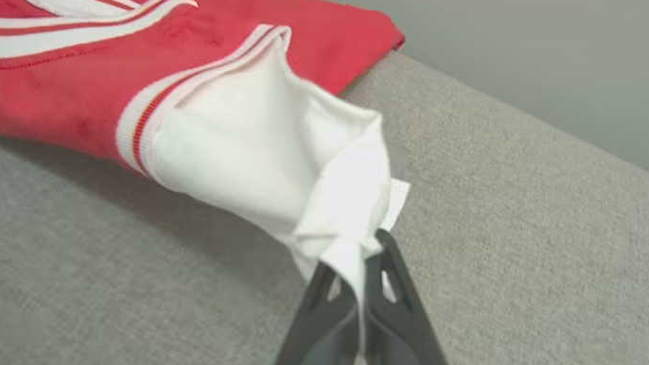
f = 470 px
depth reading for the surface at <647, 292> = 0.233 m
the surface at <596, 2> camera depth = 0.375 m
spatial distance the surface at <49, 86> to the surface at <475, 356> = 0.211 m
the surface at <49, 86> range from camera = 0.195 m
